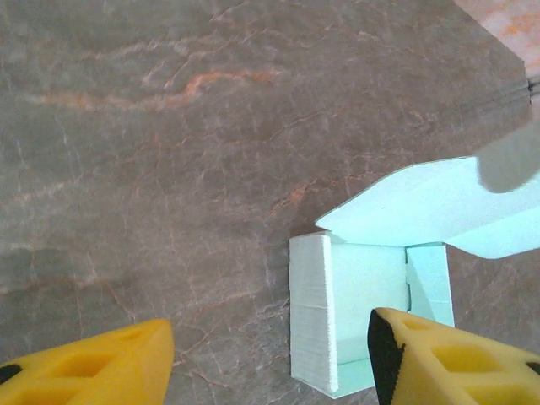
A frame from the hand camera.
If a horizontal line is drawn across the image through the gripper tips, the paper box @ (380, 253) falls above it.
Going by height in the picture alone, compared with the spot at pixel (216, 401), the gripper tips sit higher.
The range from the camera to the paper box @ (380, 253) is 313 mm.
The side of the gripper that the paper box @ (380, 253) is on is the right.
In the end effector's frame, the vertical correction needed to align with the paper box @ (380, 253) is 107 mm down.
